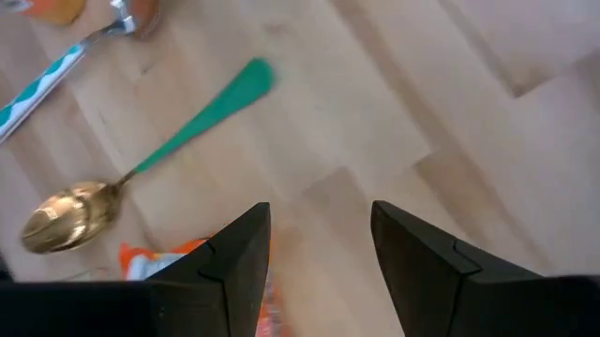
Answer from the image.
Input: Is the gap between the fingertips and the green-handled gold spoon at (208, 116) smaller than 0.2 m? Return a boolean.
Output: True
